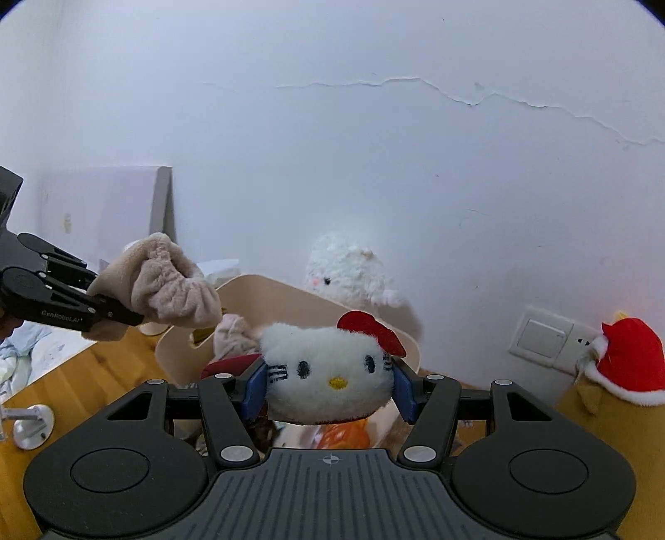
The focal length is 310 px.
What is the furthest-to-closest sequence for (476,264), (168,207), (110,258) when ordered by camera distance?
(110,258)
(168,207)
(476,264)

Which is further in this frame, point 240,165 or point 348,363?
point 240,165

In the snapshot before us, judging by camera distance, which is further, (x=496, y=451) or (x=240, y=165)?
(x=240, y=165)

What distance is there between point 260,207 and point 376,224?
0.237 meters

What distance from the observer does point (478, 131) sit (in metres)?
0.345

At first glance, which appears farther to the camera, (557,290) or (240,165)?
(240,165)

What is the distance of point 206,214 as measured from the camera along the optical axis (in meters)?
0.656

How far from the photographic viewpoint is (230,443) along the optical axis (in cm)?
6.0

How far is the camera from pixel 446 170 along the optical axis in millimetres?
390

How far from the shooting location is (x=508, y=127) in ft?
1.054

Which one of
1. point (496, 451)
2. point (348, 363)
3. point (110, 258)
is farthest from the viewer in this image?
point (110, 258)

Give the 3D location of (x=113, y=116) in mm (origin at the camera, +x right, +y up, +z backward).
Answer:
(-728, 578, -721)

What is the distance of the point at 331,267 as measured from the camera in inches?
17.11

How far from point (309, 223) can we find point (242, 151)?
202mm

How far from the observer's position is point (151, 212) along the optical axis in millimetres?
668

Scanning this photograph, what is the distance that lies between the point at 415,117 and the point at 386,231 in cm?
18.2

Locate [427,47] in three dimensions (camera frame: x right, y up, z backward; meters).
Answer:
(0.134, 0.341, -0.321)

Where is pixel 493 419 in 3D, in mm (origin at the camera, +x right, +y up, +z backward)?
(42, -33, -68)

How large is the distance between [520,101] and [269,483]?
1.501 feet

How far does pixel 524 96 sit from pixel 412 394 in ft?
1.361

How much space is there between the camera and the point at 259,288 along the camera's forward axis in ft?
1.537

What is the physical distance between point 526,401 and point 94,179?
1.222 meters

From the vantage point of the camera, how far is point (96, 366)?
44.5cm
